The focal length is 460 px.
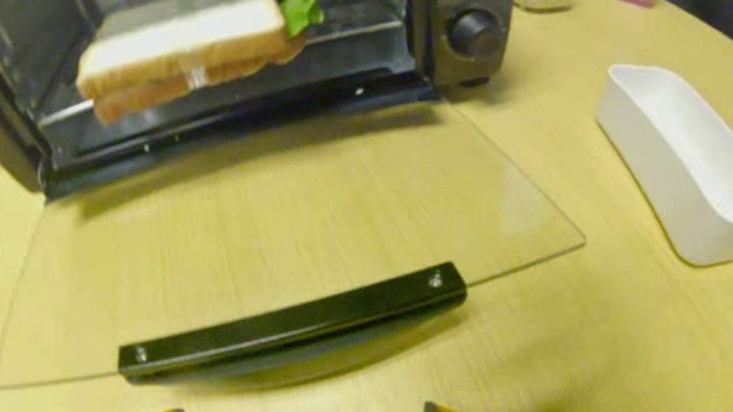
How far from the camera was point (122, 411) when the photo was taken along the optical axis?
0.173 m

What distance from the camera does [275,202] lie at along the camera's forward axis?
0.256m

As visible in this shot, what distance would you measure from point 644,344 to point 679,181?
9.9 centimetres

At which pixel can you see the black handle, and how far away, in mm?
(292, 321), 166 mm

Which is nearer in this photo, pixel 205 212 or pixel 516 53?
pixel 205 212

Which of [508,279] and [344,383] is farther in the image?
[508,279]

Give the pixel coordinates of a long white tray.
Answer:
(688, 160)

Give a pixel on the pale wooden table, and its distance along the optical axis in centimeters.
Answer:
(632, 349), 18.1 centimeters

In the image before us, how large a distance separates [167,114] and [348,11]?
16.0 cm

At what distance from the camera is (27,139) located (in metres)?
0.225

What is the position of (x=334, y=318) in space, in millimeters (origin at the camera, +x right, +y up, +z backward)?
(-11, -48, -166)

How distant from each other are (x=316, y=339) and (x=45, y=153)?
0.220m

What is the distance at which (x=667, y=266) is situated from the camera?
20.9cm

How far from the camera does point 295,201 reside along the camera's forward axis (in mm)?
256

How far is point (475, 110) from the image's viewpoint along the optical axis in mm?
305

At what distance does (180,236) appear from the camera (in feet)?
0.800

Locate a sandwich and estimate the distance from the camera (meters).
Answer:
[184, 48], 0.202 meters

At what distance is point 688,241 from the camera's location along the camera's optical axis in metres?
0.201

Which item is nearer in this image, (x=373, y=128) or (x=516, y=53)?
(x=373, y=128)

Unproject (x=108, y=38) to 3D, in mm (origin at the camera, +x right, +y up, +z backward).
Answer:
(-144, 116, -220)
